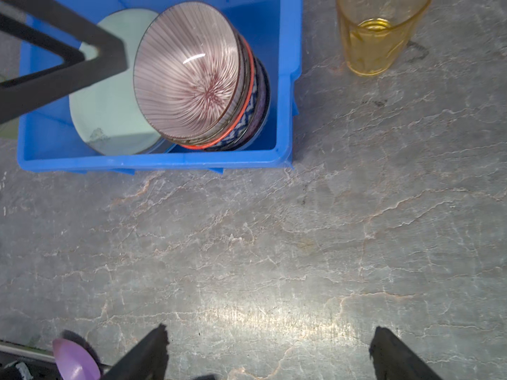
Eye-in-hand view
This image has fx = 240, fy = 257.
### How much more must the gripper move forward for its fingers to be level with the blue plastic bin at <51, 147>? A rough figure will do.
28 cm.

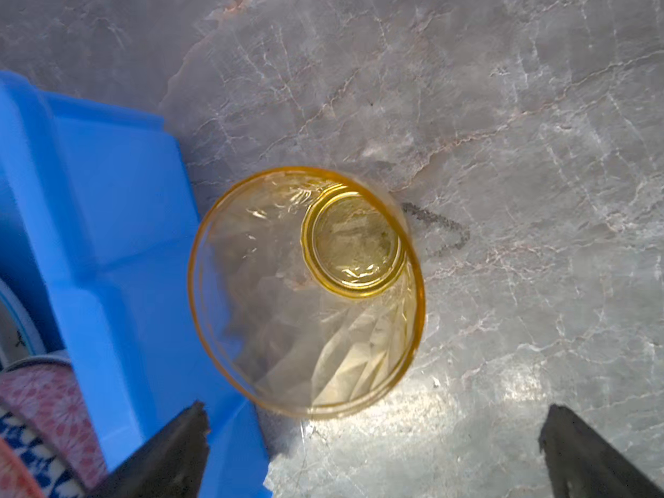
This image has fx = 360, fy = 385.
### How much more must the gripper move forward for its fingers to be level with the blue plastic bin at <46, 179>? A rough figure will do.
6 cm.

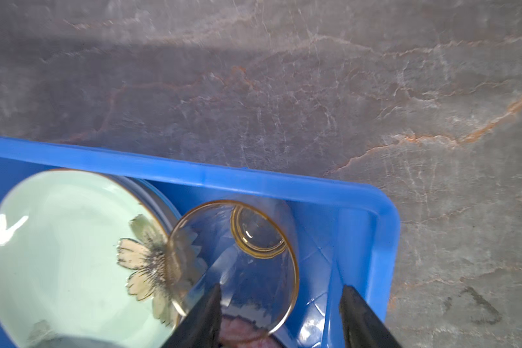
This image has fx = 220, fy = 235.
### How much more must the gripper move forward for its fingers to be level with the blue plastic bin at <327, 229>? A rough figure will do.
10 cm.

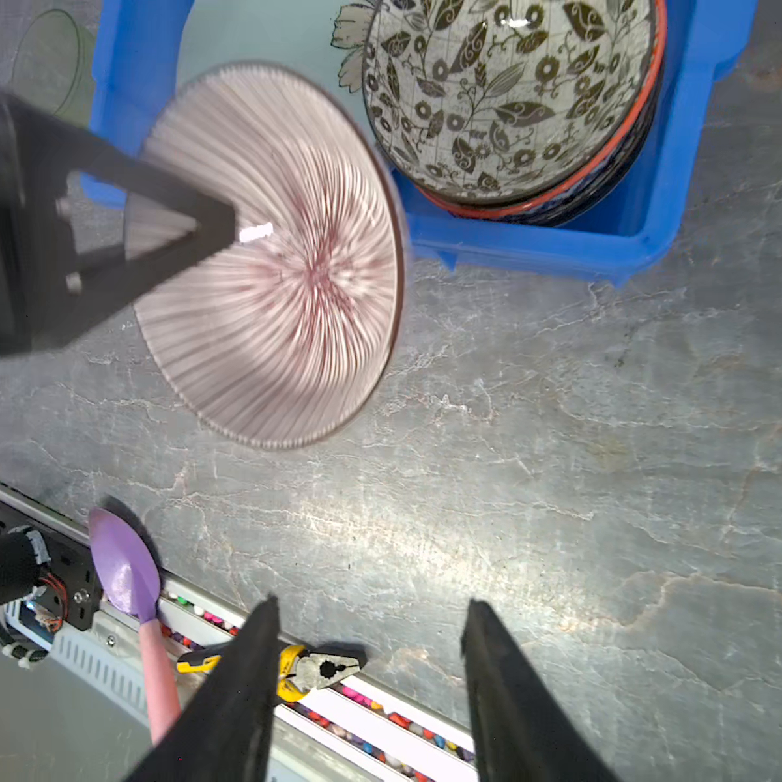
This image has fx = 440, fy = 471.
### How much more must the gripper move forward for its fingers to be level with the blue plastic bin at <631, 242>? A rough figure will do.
12 cm.

